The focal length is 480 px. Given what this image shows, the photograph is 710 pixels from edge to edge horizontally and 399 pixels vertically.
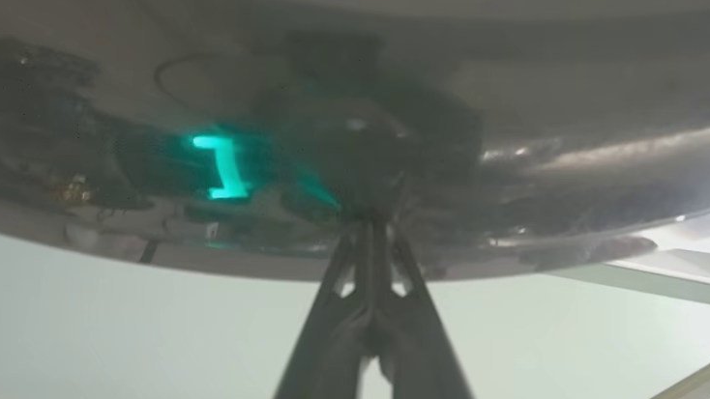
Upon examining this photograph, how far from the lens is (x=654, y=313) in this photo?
1.036 feet

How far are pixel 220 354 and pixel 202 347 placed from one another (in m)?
0.017

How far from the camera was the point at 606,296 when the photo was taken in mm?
302

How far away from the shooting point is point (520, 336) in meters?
0.347

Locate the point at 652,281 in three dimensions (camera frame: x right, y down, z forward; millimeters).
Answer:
(197, 55, 302)

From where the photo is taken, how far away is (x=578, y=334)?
1.114ft

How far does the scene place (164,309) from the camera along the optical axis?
1.182ft

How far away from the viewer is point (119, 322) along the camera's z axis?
1.248 feet

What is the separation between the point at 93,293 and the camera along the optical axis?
13.90 inches

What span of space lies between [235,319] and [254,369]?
3.37 inches

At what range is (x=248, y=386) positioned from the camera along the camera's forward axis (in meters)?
0.453

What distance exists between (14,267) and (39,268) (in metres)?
0.018

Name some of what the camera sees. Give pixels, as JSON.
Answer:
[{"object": "door", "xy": [640, 133]}]

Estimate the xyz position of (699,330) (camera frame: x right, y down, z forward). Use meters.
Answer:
(0.252, 0.097, 0.331)
